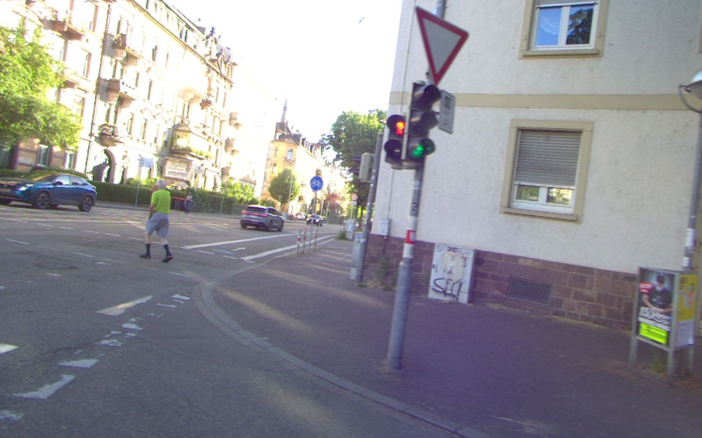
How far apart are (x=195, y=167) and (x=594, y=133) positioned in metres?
51.1

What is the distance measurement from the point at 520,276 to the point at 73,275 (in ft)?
25.6

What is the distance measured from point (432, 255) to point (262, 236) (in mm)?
17209

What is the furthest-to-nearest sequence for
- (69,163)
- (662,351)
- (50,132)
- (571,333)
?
(69,163) → (50,132) → (571,333) → (662,351)

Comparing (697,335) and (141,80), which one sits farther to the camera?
(141,80)

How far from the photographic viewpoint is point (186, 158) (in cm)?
5244

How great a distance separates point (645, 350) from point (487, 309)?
268cm

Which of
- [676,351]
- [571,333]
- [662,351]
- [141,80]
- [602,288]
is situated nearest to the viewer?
[676,351]

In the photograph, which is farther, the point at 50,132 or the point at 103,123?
the point at 103,123

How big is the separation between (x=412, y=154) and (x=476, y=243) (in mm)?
4936

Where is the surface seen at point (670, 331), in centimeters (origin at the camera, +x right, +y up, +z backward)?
(377, -128, -525)

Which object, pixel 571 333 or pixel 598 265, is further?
pixel 598 265

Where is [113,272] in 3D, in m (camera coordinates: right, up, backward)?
(-4.25, -0.94, -8.89)

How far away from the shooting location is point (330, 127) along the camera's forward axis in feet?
158

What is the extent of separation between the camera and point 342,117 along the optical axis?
50245 mm

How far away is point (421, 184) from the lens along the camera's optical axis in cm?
984

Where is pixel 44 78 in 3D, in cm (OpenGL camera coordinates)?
(-1720, 764, -2816)

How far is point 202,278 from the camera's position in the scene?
10081 mm

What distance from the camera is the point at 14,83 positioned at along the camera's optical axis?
2627 cm

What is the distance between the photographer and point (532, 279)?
341 inches

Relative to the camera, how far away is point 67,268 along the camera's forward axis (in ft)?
28.6

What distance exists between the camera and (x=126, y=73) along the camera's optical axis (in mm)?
43405

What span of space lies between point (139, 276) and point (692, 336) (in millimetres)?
8848
